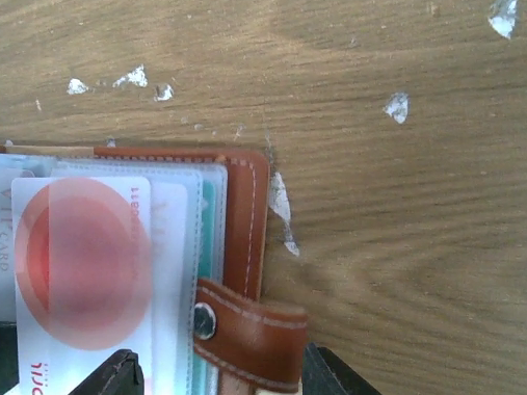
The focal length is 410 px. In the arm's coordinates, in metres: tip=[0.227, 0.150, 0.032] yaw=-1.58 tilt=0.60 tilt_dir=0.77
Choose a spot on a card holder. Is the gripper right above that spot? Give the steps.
Card holder: pixel (255, 341)
Going straight down, the gripper lands at: (237, 359)
Gap right in the picture: about 0.005 m
Gap up in the picture: about 0.005 m
Picture right, in the arm's axes = (cos(yaw), sin(yaw)) = (cos(-1.58), sin(-1.58)) = (-0.009, -1.000)
Picture up, in the arm's axes = (-sin(yaw), cos(yaw)) = (1.000, -0.009)
Move = gap right * picture right + gap up * picture up = 0.005 * (-0.009, -1.000) + 0.005 * (1.000, -0.009) = (0.005, -0.005) m
Target = tip + move = (0.227, 0.150) + (0.005, -0.005) = (0.232, 0.145) m
Length of the move = sqrt(0.005^2 + (-0.005)^2) = 0.007 m
Lined up (within 0.02 m)? 0.007 < 0.02, so yes
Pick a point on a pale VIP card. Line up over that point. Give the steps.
Pale VIP card: pixel (81, 229)
Going straight down, the gripper lands at: (237, 359)
Gap right in the picture: about -0.049 m
Gap up in the picture: about 0.033 m
Picture right, in the arm's axes = (cos(yaw), sin(yaw)) = (cos(-1.58), sin(-1.58)) = (-0.009, -1.000)
Picture up, in the arm's axes = (-sin(yaw), cos(yaw)) = (1.000, -0.009)
Move = gap right * picture right + gap up * picture up = -0.049 * (-0.009, -1.000) + 0.033 * (1.000, -0.009) = (0.033, 0.049) m
Target = tip + move = (0.227, 0.150) + (0.033, 0.049) = (0.260, 0.199) m
Length of the move = sqrt(0.033^2 + 0.049^2) = 0.059 m
Lined up already (within 0.02 m)? 0.059 >= 0.02, so no
